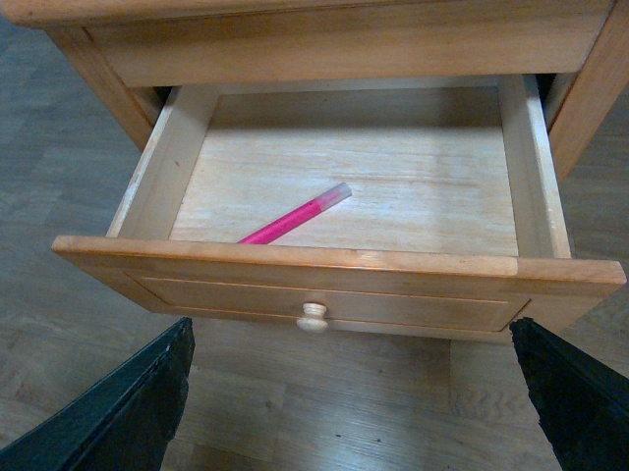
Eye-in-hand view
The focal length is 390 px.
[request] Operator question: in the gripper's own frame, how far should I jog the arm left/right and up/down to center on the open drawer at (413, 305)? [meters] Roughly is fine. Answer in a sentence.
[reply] To line the gripper up with the open drawer at (413, 305) in its own frame, it should move 0.06 m right and 0.11 m down.
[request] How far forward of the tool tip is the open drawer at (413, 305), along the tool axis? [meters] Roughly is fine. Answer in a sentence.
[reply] The forward distance from the fingertips along the approach axis to the open drawer is 0.14 m.
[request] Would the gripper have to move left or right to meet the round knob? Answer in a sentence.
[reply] To bring the tool in line with the round knob, nudge it left.
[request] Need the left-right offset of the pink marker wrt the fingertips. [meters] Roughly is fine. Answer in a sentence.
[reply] The off-center distance of the pink marker from the gripper centerline is 0.03 m left.
